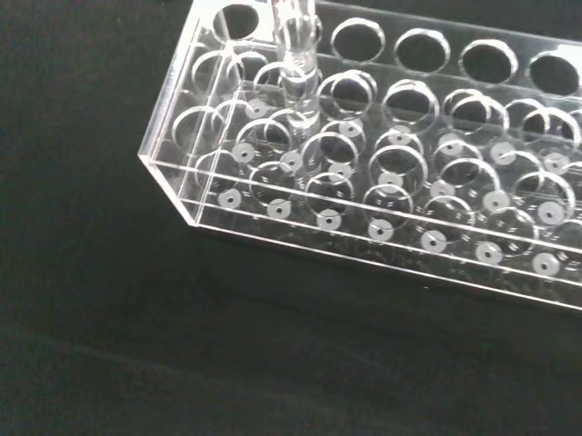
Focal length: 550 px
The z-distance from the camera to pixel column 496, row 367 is 9.2 in.
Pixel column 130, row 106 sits 11.2 in from the camera.
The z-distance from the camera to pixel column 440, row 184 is 10.1 in.
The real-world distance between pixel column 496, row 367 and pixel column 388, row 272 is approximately 2.3 in.
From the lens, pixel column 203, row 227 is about 10.3 in away.
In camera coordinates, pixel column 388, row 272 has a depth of 9.8 in.
